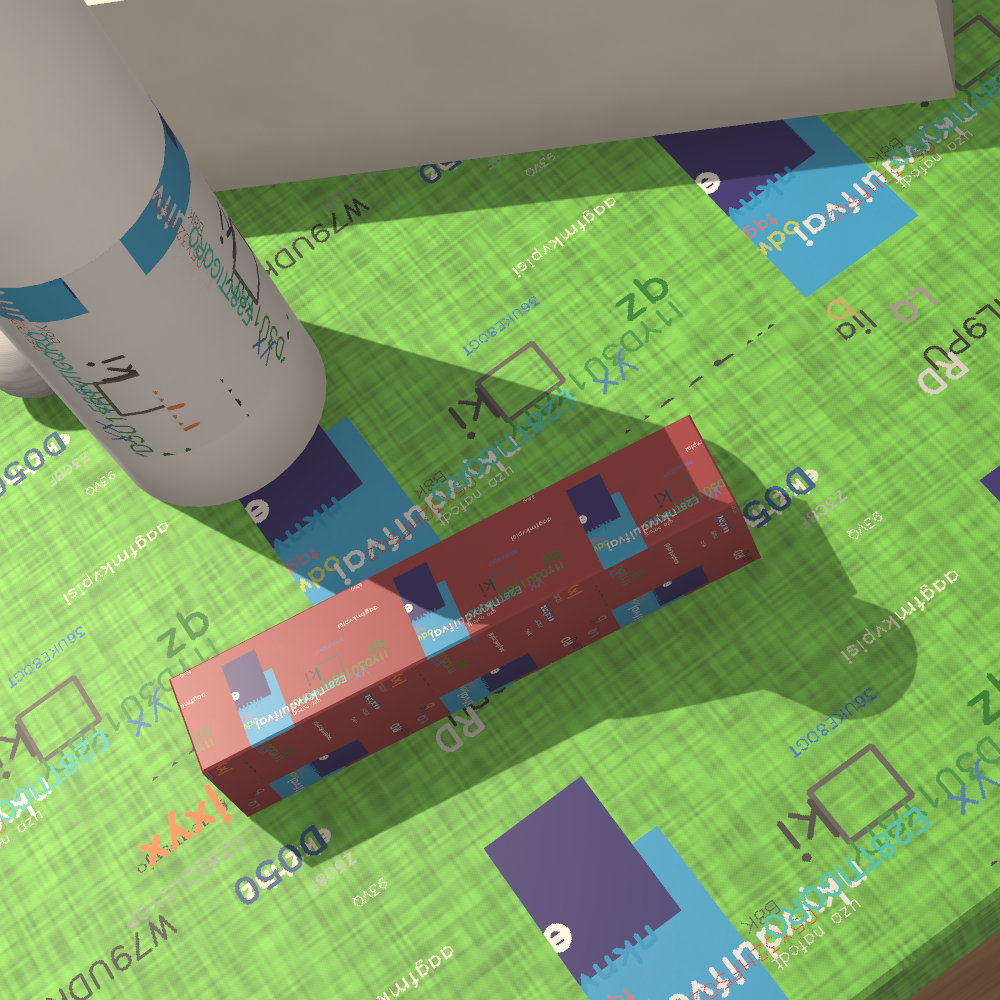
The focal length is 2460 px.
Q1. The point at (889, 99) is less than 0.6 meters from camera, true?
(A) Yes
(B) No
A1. B

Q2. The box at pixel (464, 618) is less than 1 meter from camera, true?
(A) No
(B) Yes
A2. B

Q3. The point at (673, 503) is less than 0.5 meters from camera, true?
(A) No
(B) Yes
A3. A

